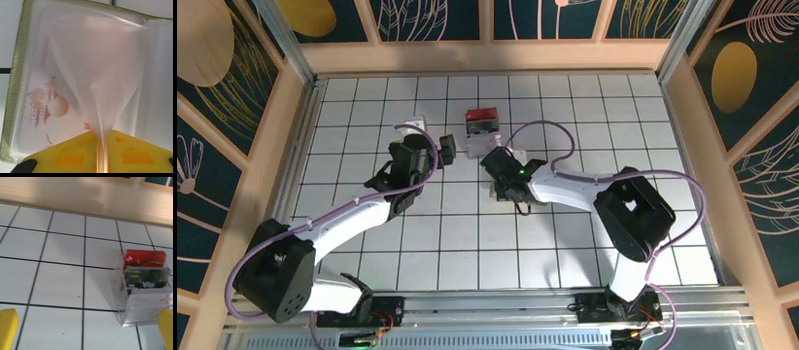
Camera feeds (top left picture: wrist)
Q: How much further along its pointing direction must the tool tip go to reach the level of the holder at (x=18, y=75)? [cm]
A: Along where the gripper points, the separation between its tips and the holder at (x=18, y=75) is 3.8 cm.
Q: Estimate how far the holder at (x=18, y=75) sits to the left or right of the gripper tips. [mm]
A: Taken left-right from the claw, the holder at (x=18, y=75) is located 54 mm to the left.
